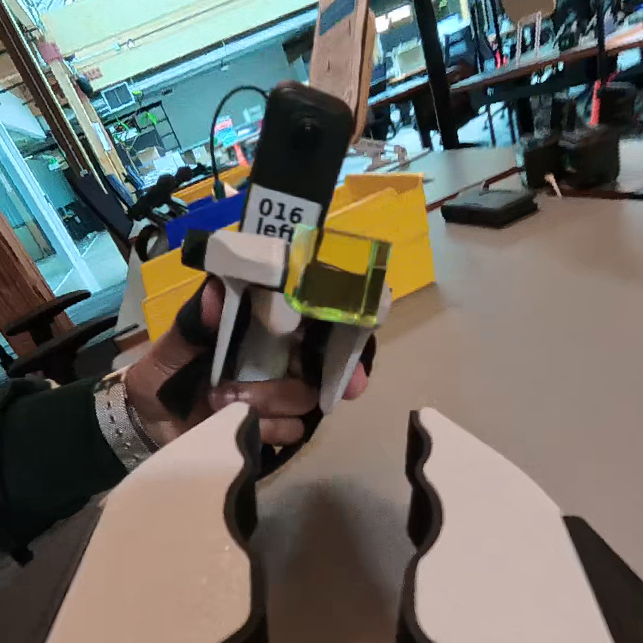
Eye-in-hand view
Prompt: I'd like to know which is nearer the camera: pixel (310, 593) or pixel (283, 114).
Response: pixel (310, 593)

Prompt: How much distance separates the camera from pixel (541, 86) in metres?
Response: 2.668

Prompt: Report the depth value at pixel (530, 468). (Unit: metres)
Response: 0.269

Prompt: Depth to pixel (82, 587), please. (Unit: metres)
Response: 0.072

Prompt: For the log: distance between pixel (174, 524) and pixel (530, 468) in metres?
Response: 0.231

Prompt: Say how far pixel (283, 114) is from pixel (310, 593). (Unit: metres)
Response: 0.236

Prompt: Determine the distance from pixel (82, 587) to pixel (404, 557). (Unit: metres)
Response: 0.200

Prompt: depth of pixel (404, 557)
(Unit: metres)
Response: 0.242

